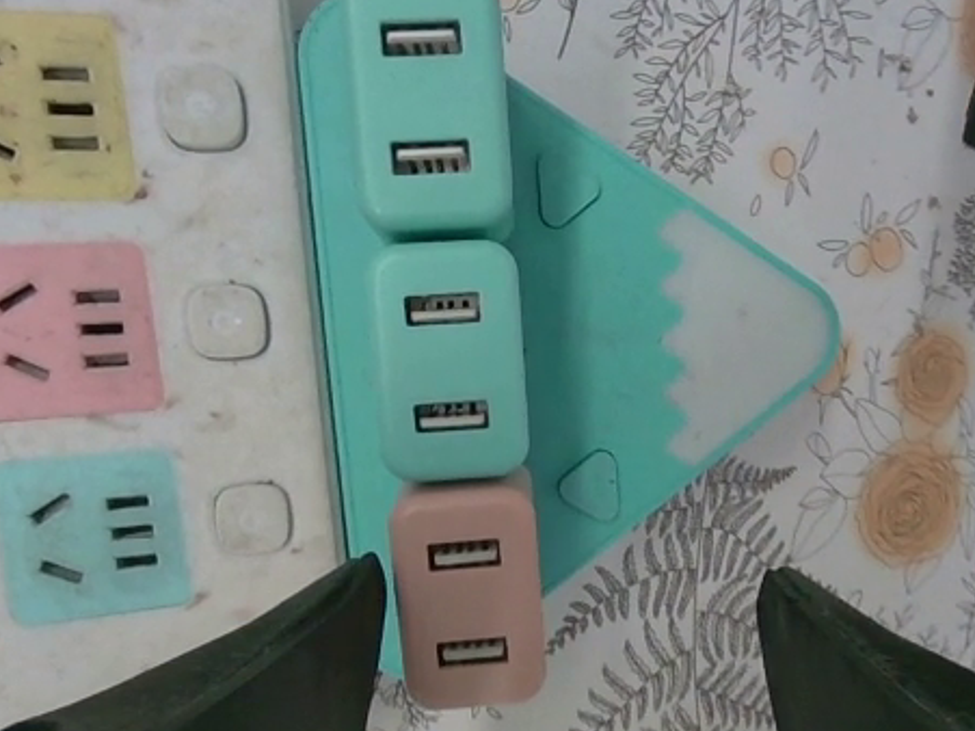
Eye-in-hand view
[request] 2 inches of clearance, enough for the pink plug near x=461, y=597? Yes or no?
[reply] Yes.
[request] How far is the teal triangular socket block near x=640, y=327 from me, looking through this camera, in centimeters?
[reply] Close to 19.4 centimeters.
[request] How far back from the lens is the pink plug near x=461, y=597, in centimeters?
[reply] Approximately 14.8 centimeters.
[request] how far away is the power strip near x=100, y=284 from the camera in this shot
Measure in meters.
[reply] Roughly 0.167 meters.
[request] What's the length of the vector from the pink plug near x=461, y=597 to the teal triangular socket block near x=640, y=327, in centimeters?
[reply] The distance is about 8.0 centimeters.
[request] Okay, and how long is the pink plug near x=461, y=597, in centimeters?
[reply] Around 4.0 centimeters long.
